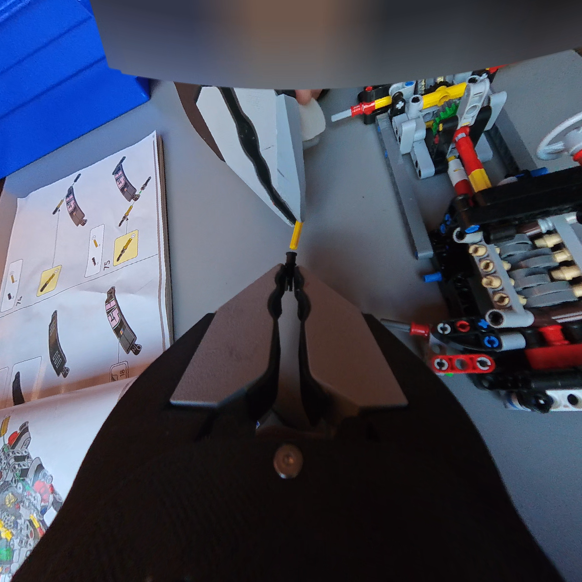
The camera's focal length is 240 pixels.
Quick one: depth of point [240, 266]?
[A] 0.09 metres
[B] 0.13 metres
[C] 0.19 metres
[C]
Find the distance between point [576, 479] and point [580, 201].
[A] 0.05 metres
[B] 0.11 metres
[B]
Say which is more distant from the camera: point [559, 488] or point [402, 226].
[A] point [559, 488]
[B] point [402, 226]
[B]
